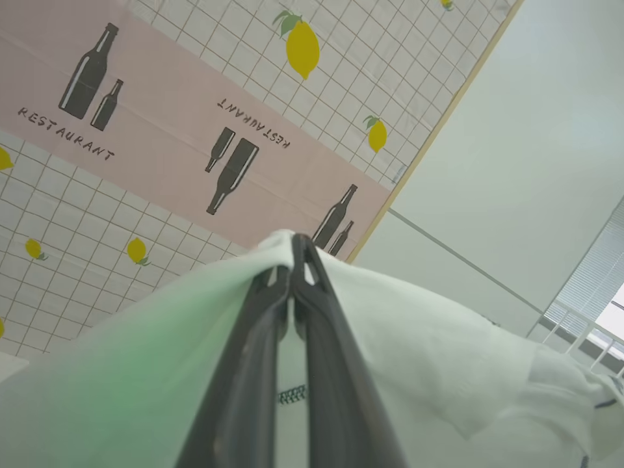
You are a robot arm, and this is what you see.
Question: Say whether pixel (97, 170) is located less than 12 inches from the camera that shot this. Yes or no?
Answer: No

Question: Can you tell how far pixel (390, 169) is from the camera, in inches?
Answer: 31.1 inches

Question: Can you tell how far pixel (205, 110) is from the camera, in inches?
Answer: 24.3 inches

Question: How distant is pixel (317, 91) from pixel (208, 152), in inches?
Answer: 10.5 inches

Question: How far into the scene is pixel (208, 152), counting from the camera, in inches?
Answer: 25.4 inches

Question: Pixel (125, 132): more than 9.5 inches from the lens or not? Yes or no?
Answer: Yes

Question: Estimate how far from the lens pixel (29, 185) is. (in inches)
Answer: 21.9 inches

